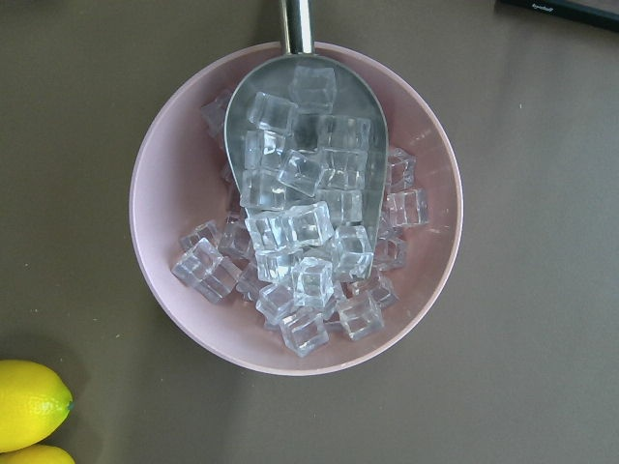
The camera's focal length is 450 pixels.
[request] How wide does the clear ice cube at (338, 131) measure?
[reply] roughly 2.0 cm
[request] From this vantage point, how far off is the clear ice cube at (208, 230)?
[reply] roughly 32.2 cm
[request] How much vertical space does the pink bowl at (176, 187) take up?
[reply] roughly 9.3 cm
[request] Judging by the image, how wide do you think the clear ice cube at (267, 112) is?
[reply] roughly 2.8 cm
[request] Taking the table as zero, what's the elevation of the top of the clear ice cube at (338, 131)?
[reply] roughly 9.1 cm
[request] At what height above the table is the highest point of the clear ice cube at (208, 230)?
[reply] roughly 5.3 cm
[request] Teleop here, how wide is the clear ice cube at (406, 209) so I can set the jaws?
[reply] roughly 2.7 cm
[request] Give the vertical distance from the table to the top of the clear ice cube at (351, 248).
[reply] roughly 9.4 cm
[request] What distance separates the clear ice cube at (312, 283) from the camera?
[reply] roughly 27.8 cm
